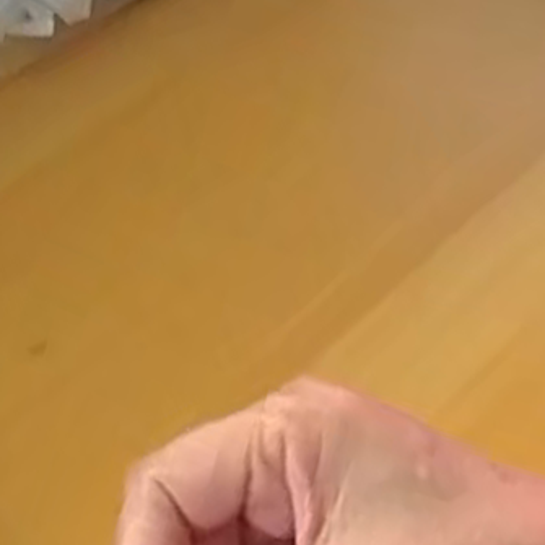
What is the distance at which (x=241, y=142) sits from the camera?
53.9 cm

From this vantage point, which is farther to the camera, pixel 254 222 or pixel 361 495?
pixel 254 222

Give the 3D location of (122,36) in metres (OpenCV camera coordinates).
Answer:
(-0.069, -0.109, 0.569)

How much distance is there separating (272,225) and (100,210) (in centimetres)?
7.1

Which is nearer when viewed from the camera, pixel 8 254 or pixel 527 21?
pixel 8 254

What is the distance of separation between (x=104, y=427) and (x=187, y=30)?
0.207 metres

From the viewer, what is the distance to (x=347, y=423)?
289mm

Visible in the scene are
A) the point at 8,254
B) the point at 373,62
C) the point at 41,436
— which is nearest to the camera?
the point at 41,436

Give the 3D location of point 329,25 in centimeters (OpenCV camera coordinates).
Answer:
(2.7, -11.5, 58.1)

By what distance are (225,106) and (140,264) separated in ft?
0.299

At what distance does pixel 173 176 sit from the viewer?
523mm

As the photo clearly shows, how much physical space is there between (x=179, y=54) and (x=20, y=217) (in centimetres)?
11.3

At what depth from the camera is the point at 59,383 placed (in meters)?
0.466

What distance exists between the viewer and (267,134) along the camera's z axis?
21.44 inches

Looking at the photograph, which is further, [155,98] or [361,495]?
[155,98]

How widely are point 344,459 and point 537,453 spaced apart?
0.751 feet

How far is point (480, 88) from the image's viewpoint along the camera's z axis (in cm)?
56.6

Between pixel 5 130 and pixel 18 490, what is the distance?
6.65 inches

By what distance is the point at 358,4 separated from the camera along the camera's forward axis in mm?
590

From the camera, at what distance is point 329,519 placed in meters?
0.279

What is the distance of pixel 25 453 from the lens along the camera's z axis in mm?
446

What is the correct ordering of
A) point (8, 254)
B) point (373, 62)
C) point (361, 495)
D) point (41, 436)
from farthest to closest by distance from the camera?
point (373, 62)
point (8, 254)
point (41, 436)
point (361, 495)

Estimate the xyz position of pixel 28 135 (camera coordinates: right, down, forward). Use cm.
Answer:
(-10.5, -5.8, 52.8)
